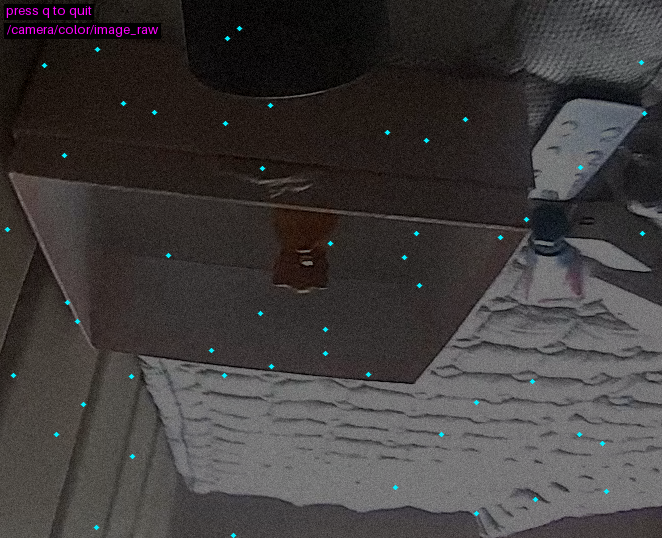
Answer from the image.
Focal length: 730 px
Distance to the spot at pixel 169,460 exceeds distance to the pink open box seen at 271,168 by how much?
0.825 m
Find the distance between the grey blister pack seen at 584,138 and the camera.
0.319 m
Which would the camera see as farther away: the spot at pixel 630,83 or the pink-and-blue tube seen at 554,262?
the pink-and-blue tube seen at 554,262
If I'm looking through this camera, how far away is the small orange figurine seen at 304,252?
0.398 m
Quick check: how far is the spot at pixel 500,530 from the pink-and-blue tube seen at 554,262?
1.092 m
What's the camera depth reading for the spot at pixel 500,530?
1.361 m
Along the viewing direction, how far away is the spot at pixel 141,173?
0.258 m
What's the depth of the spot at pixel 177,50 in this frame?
0.285 m
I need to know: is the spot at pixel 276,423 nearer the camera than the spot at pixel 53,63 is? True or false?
false
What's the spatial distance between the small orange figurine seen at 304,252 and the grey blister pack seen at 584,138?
0.160 m
